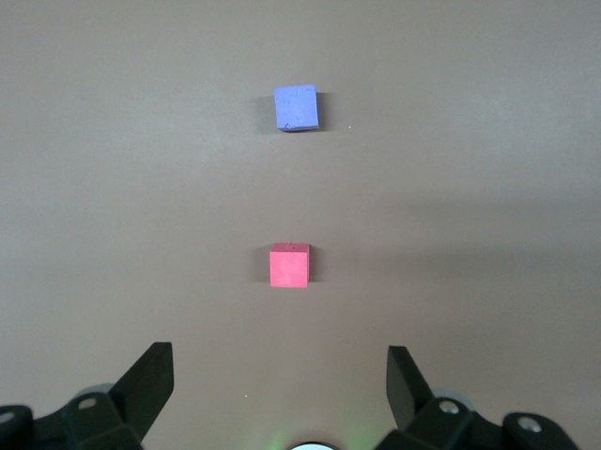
Viewing this photo on a small screen that starts at the top and scrolls down, which of the purple-blue cube near (295, 100) or the pinkish-red cube near (288, 258) comes into view first? Answer: The purple-blue cube
If rows were numbered upward starting from the bottom edge, which of the purple-blue cube near (295, 100) or the pinkish-red cube near (288, 258) would be in a higher-numbered row? Answer: The purple-blue cube
